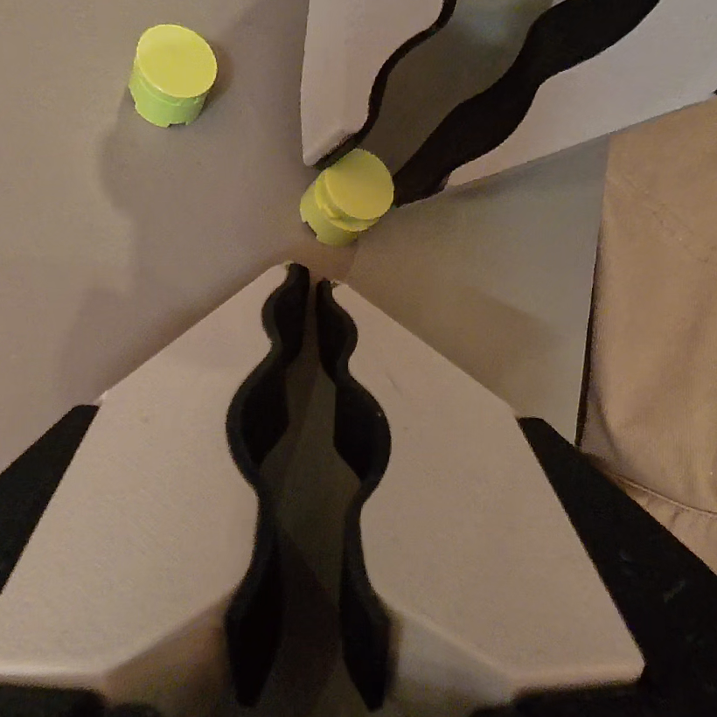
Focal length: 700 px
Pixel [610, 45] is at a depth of 0.11 meters.
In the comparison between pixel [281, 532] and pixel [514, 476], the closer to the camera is pixel [514, 476].
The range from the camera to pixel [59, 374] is 0.13 meters.
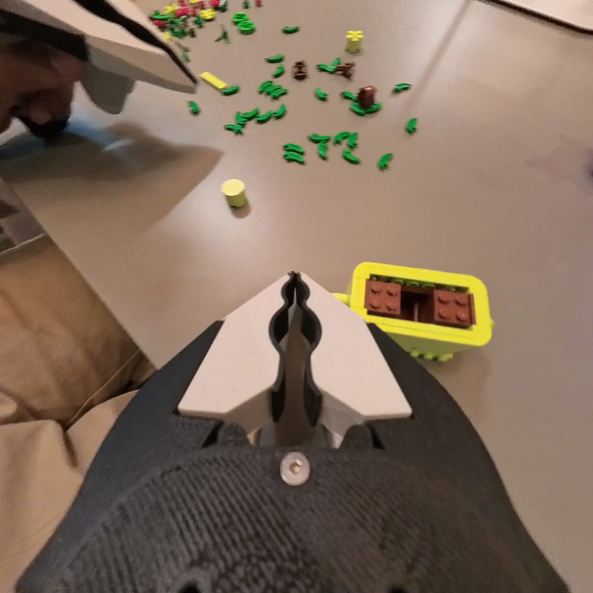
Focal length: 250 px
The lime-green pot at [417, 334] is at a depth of 0.12 meters.
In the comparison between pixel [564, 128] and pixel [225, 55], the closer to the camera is pixel [564, 128].
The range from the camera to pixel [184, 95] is 0.24 meters.
